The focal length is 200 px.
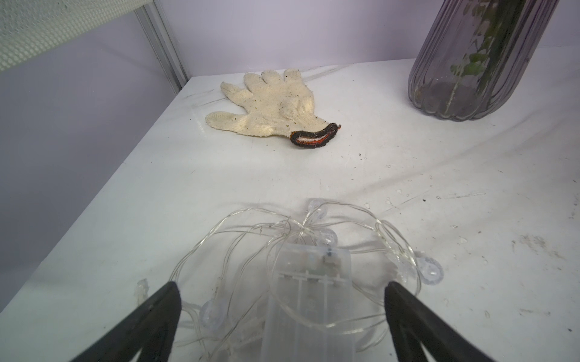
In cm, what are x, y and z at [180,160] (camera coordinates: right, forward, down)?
(-13.1, 25.3, -2.1)

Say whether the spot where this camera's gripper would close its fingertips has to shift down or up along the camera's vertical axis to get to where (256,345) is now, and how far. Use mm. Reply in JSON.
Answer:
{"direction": "down", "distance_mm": 46}

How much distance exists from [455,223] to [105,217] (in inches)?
12.86

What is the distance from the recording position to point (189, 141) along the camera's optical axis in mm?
274

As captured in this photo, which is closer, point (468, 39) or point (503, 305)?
point (503, 305)

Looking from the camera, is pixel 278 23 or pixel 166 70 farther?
pixel 166 70

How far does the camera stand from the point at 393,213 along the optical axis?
0.173m

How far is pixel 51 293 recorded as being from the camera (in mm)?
167

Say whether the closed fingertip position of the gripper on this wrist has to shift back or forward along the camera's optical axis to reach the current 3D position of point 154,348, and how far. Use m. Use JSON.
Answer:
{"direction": "back", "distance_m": 0.023}

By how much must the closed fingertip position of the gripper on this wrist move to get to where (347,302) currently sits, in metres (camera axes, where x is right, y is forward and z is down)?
(0.039, 0.034, 0.024)

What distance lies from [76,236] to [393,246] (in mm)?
293

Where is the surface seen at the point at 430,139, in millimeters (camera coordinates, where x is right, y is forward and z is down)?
(157, 221, -39)

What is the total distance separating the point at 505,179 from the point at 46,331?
38.6 centimetres

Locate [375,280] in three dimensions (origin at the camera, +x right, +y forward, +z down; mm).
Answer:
(61, 139, 65)

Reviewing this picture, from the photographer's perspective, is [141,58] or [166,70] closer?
[141,58]

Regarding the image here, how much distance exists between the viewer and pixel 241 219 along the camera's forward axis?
187 millimetres

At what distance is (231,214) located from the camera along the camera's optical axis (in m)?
0.193

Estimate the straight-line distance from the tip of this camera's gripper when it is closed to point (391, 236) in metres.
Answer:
0.106

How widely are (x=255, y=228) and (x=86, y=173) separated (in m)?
0.228

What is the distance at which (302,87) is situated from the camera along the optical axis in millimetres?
308

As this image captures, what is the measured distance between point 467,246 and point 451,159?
8.7 centimetres

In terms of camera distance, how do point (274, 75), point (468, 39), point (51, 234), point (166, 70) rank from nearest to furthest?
point (468, 39) < point (51, 234) < point (274, 75) < point (166, 70)

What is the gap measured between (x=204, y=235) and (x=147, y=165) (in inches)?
5.51

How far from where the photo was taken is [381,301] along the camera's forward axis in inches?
5.16

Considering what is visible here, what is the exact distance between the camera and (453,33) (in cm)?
19.1

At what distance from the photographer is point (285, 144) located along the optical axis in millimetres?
245

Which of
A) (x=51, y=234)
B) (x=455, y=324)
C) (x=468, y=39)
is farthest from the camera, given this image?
(x=51, y=234)
